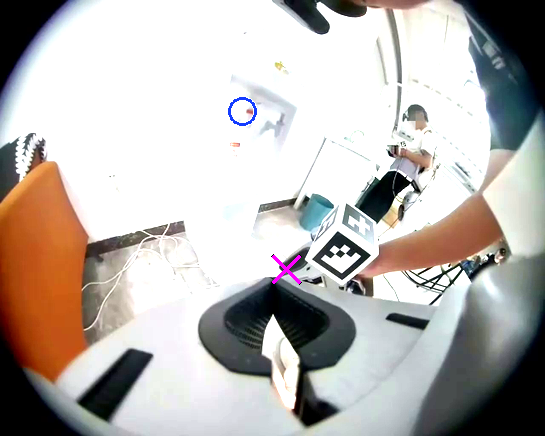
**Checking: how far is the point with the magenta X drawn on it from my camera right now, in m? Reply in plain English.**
I'd say 0.28 m.

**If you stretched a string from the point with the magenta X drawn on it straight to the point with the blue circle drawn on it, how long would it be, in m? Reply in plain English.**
approx 0.40 m

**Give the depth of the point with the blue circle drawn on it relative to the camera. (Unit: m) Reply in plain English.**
0.27 m or so.

